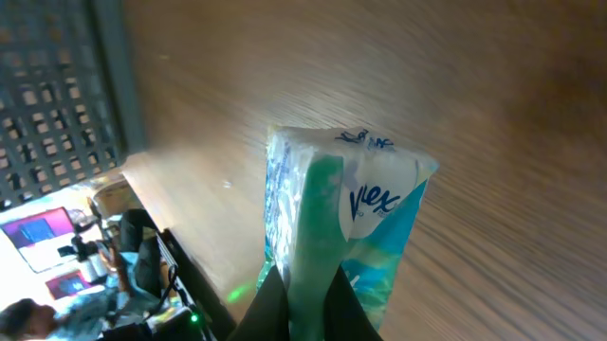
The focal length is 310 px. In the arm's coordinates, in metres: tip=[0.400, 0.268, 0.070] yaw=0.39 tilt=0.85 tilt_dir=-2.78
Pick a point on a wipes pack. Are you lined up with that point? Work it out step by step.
Wipes pack: at (346, 181)
Going straight down, the gripper lands at: (421, 205)
Offset right in the image ≈ 0.019 m (measured in the arm's xy plane; from this camera angle, the point appears left of the landing spot)
Offset up in the image ≈ 0.043 m
Image right, in the arm's axes = (cos(yaw), sin(yaw)) = (cos(0.39), sin(0.39)) = (0.925, 0.380)
Image up, in the arm's axes = (-sin(yaw), cos(yaw)) = (-0.380, 0.925)
Move = offset right · image right + offset up · image up = 0.019 · (0.925, 0.380) + 0.043 · (-0.380, 0.925) = (0.001, 0.047) m
New position = tip + move = (0.400, 0.268) + (0.001, 0.047) = (0.401, 0.315) m
Length of the move = √(0.001² + 0.047²) = 0.047 m
Lined up (within 0.02 m)? 0.047 ≥ 0.02, so no
